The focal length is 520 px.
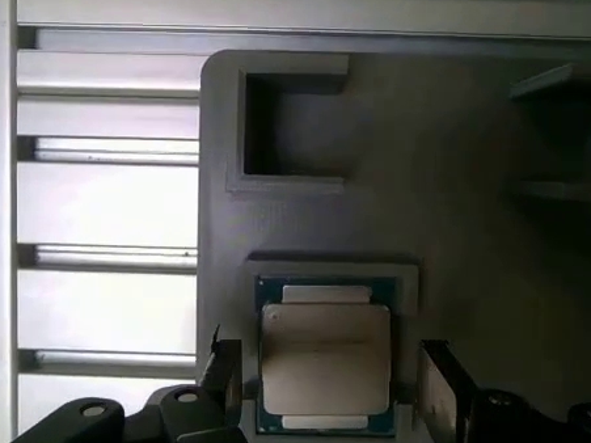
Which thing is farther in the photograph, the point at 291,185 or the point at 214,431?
the point at 291,185

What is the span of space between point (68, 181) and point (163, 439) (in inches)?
4.63

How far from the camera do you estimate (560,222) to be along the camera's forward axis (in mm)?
181

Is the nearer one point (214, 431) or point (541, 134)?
point (214, 431)

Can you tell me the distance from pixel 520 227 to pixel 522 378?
54mm

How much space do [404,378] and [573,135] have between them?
0.333 feet

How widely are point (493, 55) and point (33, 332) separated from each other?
0.196 metres

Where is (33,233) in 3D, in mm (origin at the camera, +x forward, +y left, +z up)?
(189, 96, -5)

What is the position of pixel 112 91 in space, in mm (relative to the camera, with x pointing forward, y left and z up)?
(184, 66, 47)

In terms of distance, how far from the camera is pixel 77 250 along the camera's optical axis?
191 mm

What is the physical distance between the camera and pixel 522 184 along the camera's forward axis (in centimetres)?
16.8

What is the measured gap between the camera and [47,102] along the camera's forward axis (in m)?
0.183

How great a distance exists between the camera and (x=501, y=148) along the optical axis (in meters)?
0.178

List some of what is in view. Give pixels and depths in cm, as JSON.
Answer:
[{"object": "cpu", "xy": [328, 362], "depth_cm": 17.1}, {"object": "fixture", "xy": [460, 247], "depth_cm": 18.2}]

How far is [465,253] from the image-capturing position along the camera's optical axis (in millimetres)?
182

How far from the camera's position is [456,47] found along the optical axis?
182 millimetres

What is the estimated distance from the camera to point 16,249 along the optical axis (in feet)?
0.625

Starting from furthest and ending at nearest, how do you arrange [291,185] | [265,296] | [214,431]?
1. [265,296]
2. [291,185]
3. [214,431]
